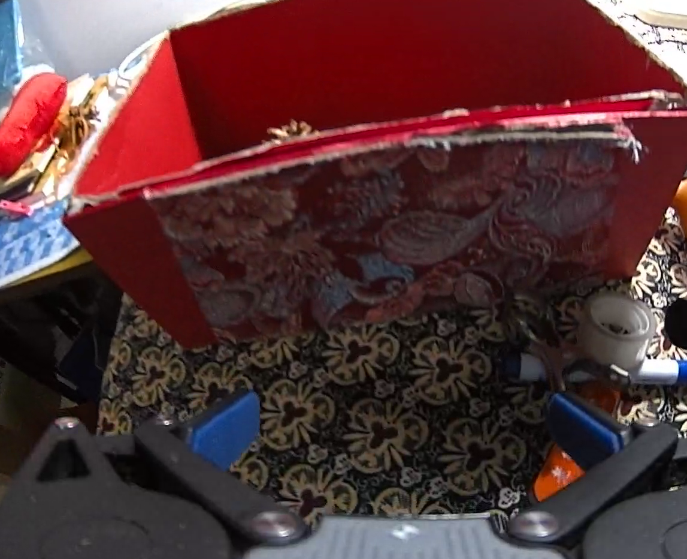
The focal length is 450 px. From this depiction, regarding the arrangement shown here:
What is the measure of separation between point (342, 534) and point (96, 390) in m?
0.87

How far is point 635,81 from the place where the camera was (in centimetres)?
18.8

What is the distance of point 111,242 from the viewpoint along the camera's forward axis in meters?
0.19

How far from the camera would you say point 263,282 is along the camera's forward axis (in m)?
0.22

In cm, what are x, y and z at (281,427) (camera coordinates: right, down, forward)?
(-3.6, 8.2, 23.8)

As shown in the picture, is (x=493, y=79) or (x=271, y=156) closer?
(x=271, y=156)

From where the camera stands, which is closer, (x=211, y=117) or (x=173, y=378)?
(x=173, y=378)

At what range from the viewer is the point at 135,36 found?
25.67 inches

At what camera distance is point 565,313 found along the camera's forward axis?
9.44 inches

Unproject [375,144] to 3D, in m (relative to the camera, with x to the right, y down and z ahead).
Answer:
(0.011, -0.048, 0.153)

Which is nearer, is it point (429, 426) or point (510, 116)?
point (510, 116)

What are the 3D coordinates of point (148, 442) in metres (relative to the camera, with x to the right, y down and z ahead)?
(-0.043, 0.034, 0.085)

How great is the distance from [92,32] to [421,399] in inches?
32.43

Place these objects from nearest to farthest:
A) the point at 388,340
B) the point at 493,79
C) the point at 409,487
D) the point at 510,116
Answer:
the point at 510,116
the point at 409,487
the point at 388,340
the point at 493,79

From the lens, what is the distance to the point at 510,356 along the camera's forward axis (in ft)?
0.73

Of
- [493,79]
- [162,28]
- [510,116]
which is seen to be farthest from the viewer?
[162,28]

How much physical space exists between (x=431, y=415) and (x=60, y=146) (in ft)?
1.85

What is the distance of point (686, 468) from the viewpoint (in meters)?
0.07

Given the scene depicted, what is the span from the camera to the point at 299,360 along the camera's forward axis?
0.852ft

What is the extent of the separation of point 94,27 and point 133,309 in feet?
2.11

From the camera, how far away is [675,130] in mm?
145

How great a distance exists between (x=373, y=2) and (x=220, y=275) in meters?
0.23

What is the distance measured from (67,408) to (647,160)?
1198 mm
